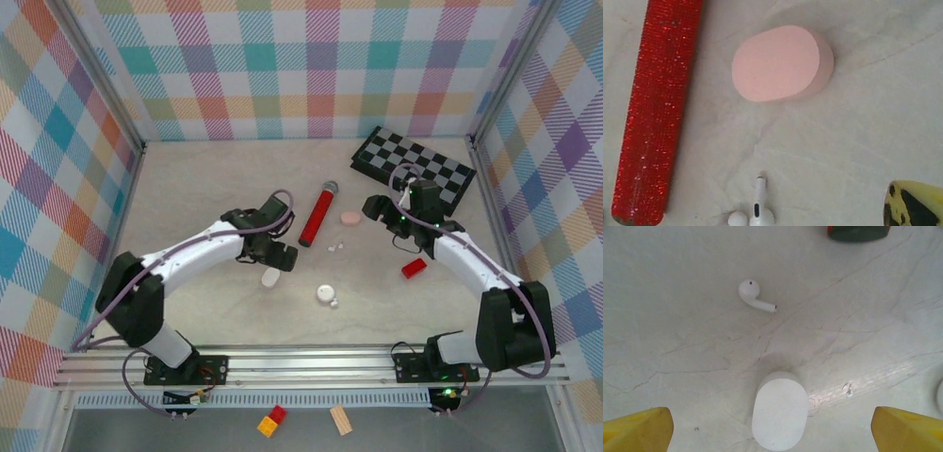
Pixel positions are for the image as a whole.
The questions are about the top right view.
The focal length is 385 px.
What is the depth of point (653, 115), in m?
0.27
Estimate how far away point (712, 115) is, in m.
0.28
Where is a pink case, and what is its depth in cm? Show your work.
Pixel: (783, 62)
Edge pixels: (731, 68), (833, 57)
Size in the image = √((833 - 731)² + (68 - 57)²) = 103 px
Physical size ≈ 6.1 cm
Depth = focal length × physical size / size in the image = 385 × 6.1 / 103 = 22.8 cm
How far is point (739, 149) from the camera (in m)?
0.26
